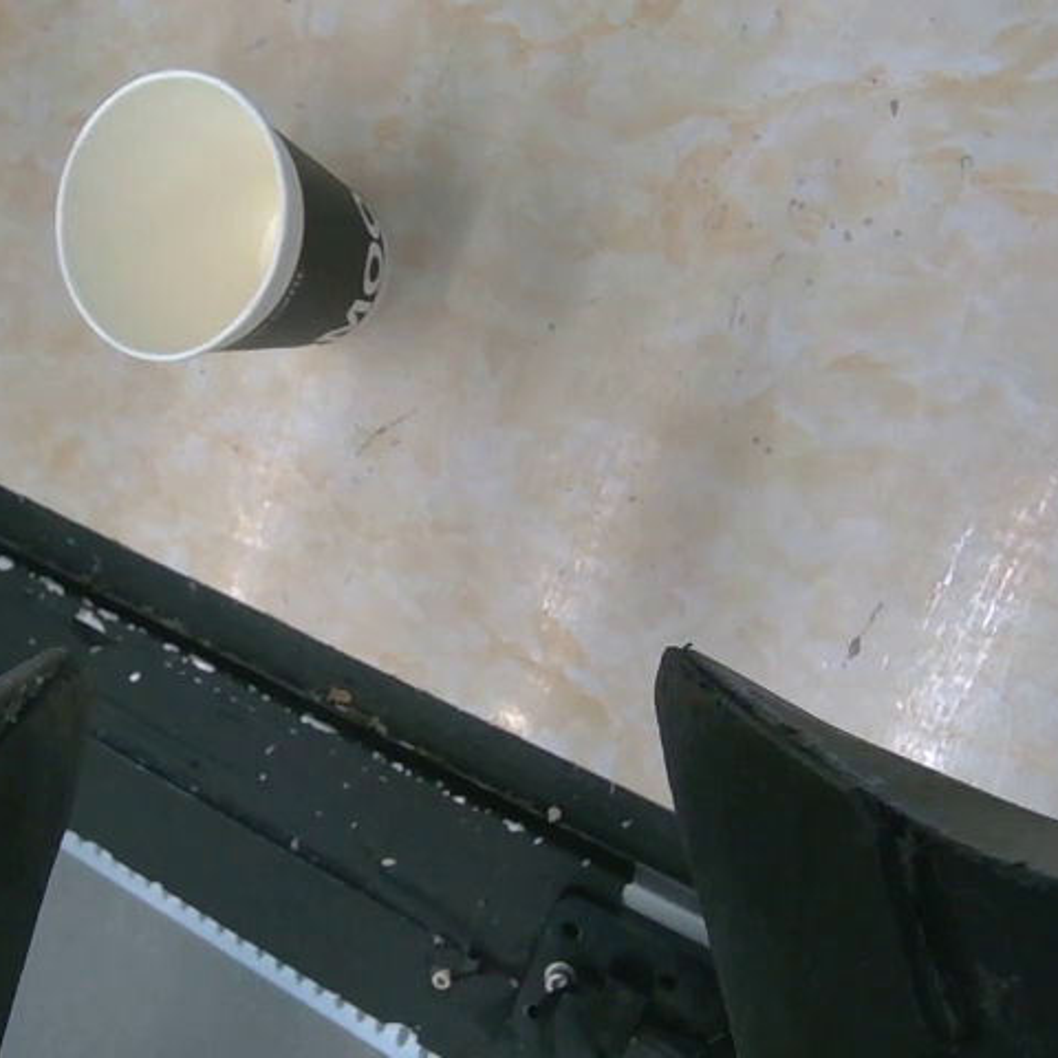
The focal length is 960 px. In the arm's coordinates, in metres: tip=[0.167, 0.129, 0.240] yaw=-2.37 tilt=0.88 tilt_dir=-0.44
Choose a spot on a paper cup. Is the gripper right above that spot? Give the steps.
Paper cup: at (219, 236)
Spot straight below the gripper: (617, 554)
Gap right in the image ≈ -0.152 m
Gap up in the image ≈ 0.123 m
Image right, in the arm's axes = (cos(yaw), sin(yaw)) = (cos(-2.37), sin(-2.37)) = (-0.717, -0.697)
Image up, in the arm's axes = (-sin(yaw), cos(yaw)) = (0.697, -0.717)
Move = gap right * image right + gap up * image up = -0.152 * (-0.717, -0.697) + 0.123 * (0.697, -0.717) = (0.195, 0.018) m
New position = tip + move = (0.167, 0.129) + (0.195, 0.018) = (0.362, 0.147) m
Length of the move = sqrt(0.195^2 + 0.018^2) = 0.196 m
Lined up (within 0.02 m)? 0.196 >= 0.02, so no
